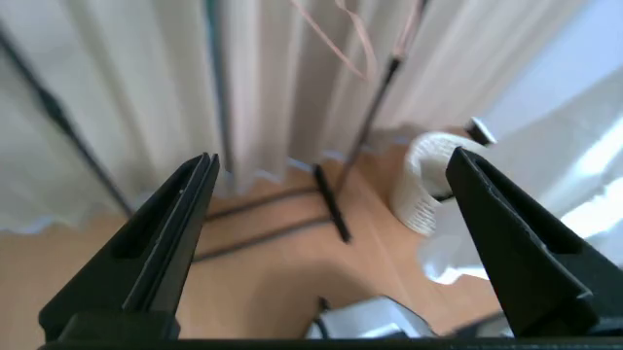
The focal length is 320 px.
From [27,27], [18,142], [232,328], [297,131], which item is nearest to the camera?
[27,27]

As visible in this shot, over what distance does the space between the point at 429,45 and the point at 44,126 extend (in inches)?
47.02

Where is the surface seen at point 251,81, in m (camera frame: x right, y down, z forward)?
(-0.174, -0.282, 0.963)

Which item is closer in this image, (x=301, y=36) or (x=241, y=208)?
(x=301, y=36)

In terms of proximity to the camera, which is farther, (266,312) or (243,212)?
(243,212)

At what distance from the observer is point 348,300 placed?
1.258 m

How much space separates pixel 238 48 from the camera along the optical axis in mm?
807

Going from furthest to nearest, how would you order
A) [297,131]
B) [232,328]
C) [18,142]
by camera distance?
[297,131]
[232,328]
[18,142]

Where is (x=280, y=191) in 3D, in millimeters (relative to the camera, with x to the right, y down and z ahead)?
(-130, 78, 1471)

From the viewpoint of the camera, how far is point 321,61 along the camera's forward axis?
39.83 inches

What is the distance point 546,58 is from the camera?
4.484ft

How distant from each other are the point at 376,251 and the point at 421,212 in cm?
27.0

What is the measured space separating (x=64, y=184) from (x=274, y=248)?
2.574ft

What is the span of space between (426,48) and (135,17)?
0.900m

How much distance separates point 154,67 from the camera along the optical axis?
0.813 m

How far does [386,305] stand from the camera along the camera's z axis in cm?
102.5

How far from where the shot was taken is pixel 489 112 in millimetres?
1696

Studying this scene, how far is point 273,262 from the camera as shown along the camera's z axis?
1292mm

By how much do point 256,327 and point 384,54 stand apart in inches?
42.02

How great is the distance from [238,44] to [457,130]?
1.460 metres

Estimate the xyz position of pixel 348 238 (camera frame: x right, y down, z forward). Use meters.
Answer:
(0.172, 0.279, 1.370)

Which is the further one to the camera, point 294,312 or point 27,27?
point 294,312

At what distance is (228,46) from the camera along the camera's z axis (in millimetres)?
779
